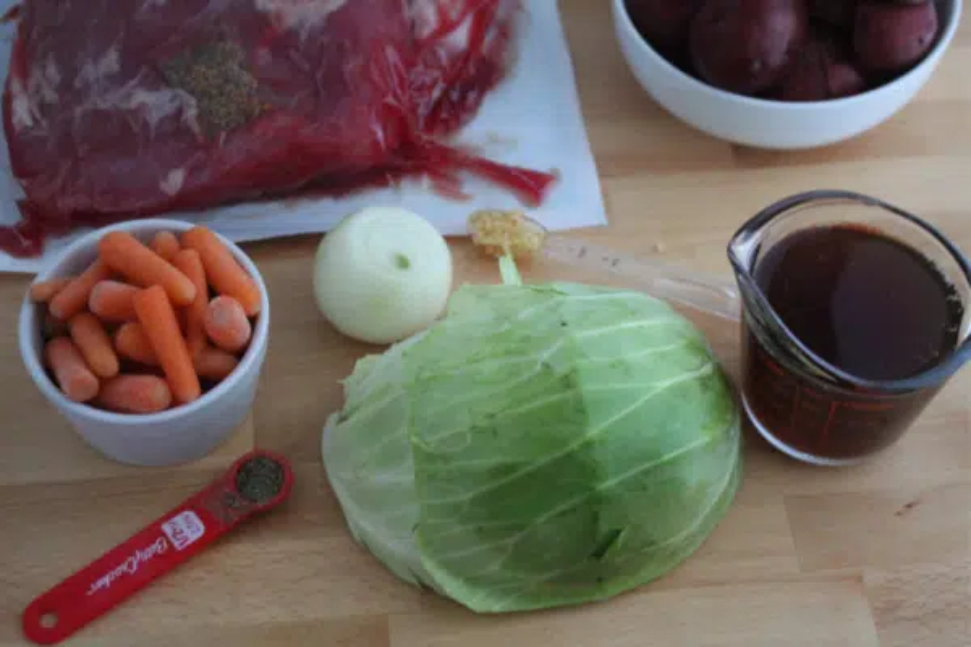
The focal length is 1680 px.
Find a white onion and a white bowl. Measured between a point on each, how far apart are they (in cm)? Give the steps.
White onion: pixel (382, 275), depth ~ 79.5 cm
White bowl: pixel (162, 426), depth ~ 74.0 cm
Gap across the image ~ 11.6 cm
Depth gap = 79.5 - 74.0 = 5.5 cm
Straight-line distance = sqrt(gap across the image**2 + depth gap**2) = sqrt(11.6**2 + 5.5**2) = 12.8 cm
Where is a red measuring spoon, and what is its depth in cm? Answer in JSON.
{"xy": [159, 545], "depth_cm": 74.8}
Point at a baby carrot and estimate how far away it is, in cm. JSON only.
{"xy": [167, 342], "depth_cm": 73.4}
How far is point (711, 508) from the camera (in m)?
0.748
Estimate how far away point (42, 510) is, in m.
0.767
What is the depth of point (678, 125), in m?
0.917
